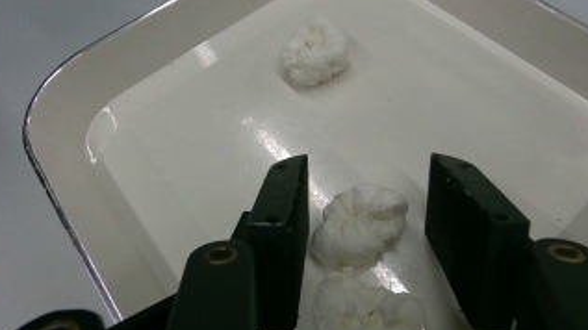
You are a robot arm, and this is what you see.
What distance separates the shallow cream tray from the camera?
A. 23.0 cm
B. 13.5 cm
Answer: B.
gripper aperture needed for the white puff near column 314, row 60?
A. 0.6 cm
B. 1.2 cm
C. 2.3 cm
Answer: C.
